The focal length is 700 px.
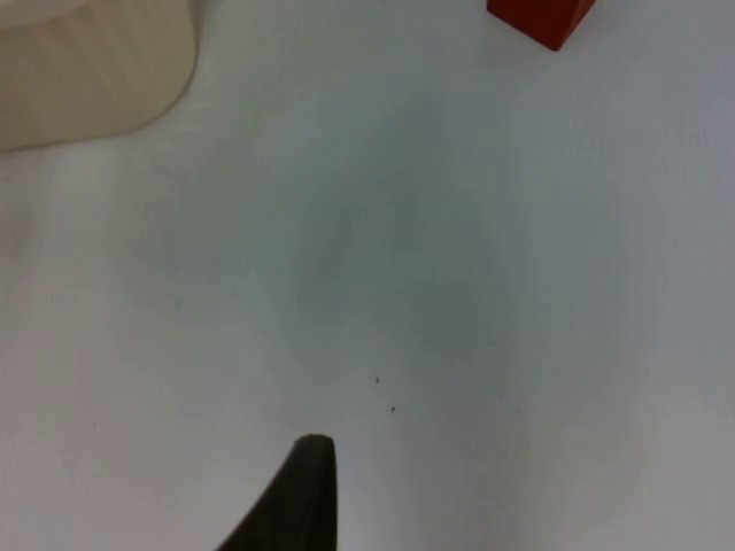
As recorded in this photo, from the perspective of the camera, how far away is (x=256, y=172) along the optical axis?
15.54 inches

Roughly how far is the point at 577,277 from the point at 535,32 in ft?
0.483

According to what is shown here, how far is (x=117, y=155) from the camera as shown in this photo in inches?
15.66

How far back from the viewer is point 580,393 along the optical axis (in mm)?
362

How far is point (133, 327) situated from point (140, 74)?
0.460 ft

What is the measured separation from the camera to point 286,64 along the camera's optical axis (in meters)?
0.413

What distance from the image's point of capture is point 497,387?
14.28 inches

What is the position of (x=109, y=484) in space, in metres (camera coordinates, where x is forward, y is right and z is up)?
(0.350, -0.127, -0.094)

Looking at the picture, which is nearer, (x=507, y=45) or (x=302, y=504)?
(x=302, y=504)

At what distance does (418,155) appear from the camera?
1.304 feet

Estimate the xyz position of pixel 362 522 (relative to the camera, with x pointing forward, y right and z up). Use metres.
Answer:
(0.345, -0.002, -0.112)

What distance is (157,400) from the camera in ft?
1.184

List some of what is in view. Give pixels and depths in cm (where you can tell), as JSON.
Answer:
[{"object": "table", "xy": [458, 286], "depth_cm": 37.7}, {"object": "red block", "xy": [542, 15]}]

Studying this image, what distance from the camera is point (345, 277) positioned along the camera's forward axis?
1.242 feet

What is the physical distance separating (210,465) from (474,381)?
14.1 cm

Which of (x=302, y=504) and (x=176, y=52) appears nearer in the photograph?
(x=302, y=504)

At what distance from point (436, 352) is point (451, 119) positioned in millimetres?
137
